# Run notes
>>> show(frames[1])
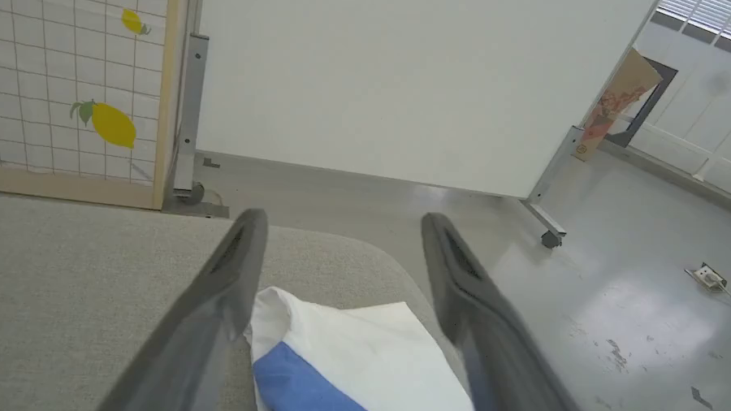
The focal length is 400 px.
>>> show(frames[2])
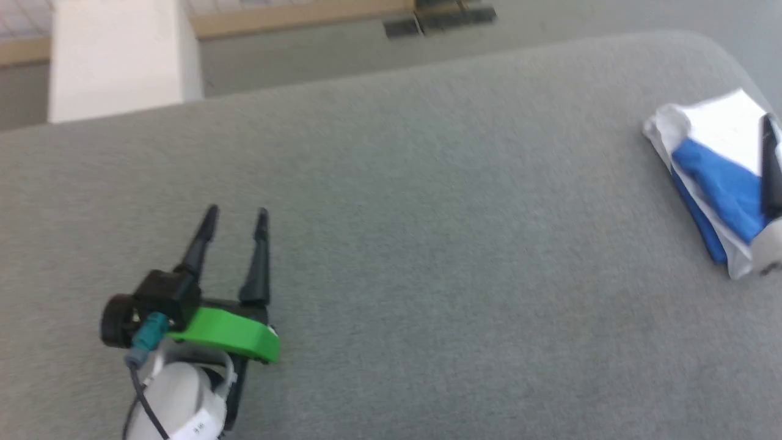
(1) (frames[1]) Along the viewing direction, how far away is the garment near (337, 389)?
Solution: Roughly 24.9 centimeters.
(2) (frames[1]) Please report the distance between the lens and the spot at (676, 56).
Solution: Roughly 273.2 centimeters.
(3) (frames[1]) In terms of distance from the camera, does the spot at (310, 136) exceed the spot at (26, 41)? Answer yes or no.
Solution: Yes.
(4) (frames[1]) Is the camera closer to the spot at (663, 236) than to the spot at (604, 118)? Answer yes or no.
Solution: Yes.
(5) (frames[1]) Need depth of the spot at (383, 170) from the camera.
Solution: Roughly 122.4 centimeters.
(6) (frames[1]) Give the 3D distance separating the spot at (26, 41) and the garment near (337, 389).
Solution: Roughly 79.7 centimeters.
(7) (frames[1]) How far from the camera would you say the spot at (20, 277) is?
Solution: Roughly 26.6 centimeters.
